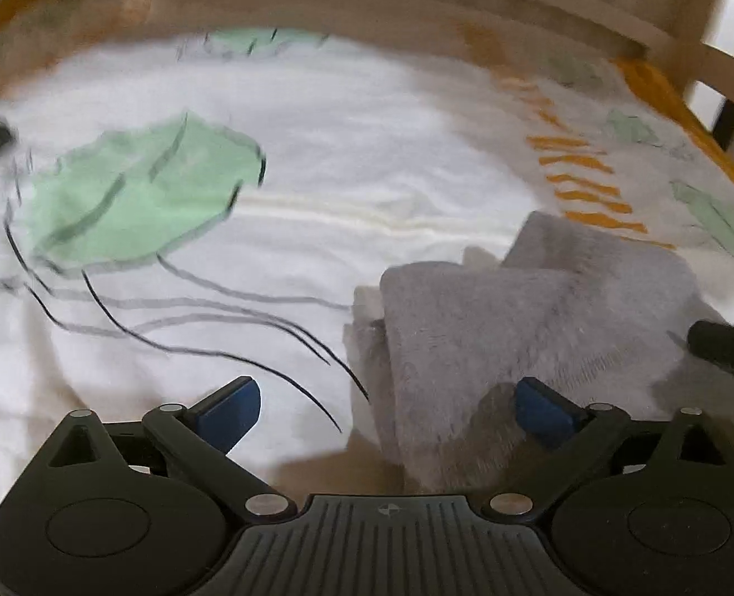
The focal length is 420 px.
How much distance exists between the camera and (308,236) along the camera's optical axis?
9.98 inches

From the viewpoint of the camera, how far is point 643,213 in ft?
1.116

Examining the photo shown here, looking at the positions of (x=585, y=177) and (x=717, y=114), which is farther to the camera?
(x=717, y=114)

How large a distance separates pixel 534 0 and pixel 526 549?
3.529 feet

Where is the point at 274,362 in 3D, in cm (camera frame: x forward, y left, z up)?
(18.3, 4.2, -2.9)

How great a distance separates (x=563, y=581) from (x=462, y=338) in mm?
116

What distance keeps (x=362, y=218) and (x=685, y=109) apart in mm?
866

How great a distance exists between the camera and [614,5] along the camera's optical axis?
2.321ft

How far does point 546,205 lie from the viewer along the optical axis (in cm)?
32.2

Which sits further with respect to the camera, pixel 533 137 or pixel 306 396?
pixel 533 137

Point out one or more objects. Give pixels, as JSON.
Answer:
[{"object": "grey fleece garment", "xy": [532, 328]}]

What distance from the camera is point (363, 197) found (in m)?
0.289

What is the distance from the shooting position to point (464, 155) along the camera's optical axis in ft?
1.205

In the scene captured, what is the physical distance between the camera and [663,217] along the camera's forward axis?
1.118 feet

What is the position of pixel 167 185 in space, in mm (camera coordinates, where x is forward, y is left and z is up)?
(278, 151, 83)

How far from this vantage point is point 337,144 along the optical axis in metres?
0.350

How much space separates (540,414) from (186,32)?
0.828 meters
